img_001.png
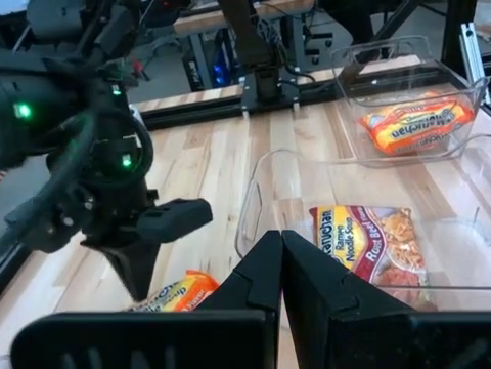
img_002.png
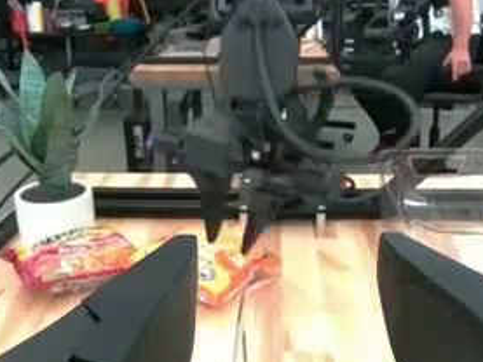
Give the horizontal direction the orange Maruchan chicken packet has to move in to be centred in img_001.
Left.
